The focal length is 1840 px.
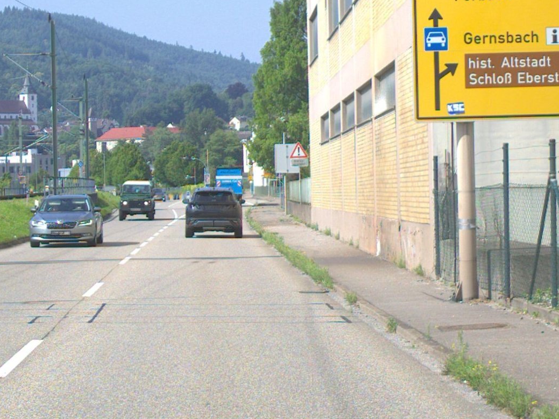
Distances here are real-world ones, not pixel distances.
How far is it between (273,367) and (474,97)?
25.2ft

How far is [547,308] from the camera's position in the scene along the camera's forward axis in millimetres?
20883

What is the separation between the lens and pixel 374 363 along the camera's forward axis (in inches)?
666

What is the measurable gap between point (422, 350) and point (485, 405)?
4.24 metres

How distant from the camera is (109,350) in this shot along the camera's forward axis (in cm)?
1807

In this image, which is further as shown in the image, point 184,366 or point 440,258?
point 440,258

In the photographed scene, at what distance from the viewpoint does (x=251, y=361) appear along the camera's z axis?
17.2 m

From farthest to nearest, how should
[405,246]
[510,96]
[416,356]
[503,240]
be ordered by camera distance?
[405,246], [503,240], [510,96], [416,356]

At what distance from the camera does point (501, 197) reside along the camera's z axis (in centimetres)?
2844

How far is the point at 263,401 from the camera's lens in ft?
45.4

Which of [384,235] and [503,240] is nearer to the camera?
[503,240]

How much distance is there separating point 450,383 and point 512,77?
8.80 metres

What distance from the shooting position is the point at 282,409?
13.4m

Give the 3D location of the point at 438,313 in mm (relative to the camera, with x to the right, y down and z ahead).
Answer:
(1917, 1255, 22410)

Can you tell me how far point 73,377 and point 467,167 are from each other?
1383cm

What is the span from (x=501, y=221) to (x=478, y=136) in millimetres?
1348

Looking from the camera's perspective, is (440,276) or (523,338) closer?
(523,338)

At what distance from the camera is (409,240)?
35461 mm

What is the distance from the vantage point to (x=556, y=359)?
16.1m

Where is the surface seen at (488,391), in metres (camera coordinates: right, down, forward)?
(1.58, 1.37, 14.04)

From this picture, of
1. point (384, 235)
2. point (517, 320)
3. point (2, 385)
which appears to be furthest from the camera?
point (384, 235)

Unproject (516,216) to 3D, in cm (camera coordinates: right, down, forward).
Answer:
(362, 11, 2837)

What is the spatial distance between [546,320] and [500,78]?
3857 millimetres
